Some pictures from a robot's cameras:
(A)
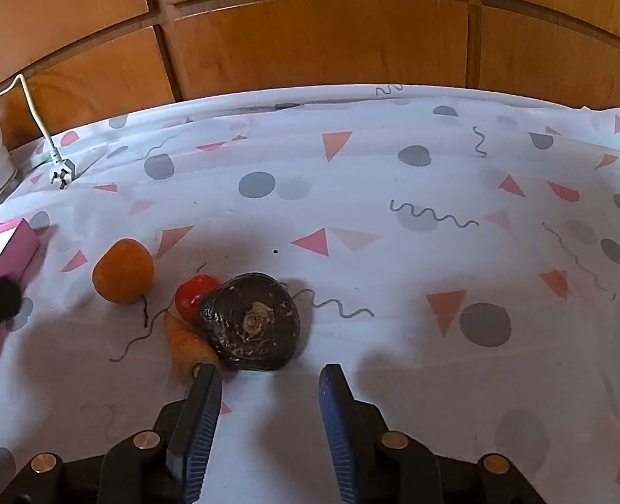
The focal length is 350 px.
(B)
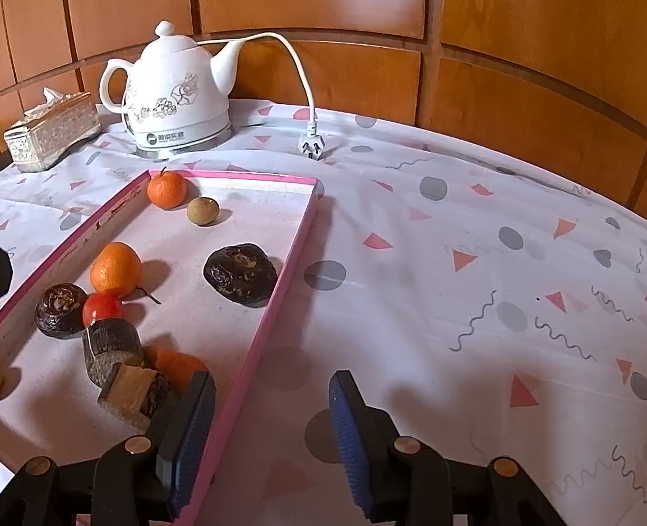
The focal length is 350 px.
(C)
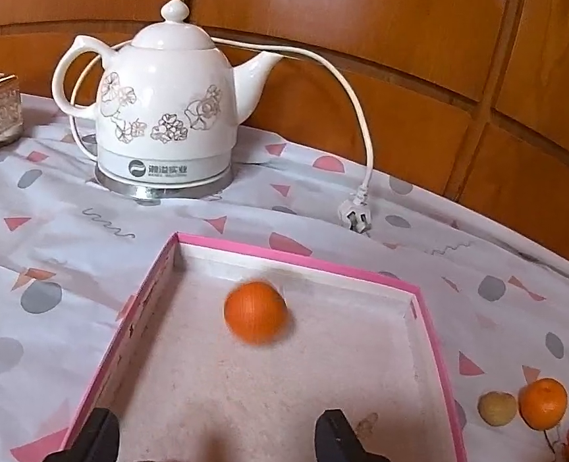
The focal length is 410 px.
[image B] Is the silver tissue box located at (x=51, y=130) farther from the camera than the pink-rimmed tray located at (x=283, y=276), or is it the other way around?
the silver tissue box

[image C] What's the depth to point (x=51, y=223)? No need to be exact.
306 millimetres

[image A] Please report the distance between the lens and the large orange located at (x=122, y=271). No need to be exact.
181 millimetres

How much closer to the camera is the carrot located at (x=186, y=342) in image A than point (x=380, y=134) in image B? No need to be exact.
307 millimetres

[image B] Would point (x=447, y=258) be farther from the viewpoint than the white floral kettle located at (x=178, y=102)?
no

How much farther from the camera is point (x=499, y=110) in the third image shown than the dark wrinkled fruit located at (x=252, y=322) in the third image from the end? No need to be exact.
288 millimetres

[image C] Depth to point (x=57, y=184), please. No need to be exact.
362 millimetres

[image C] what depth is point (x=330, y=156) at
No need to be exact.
479 millimetres

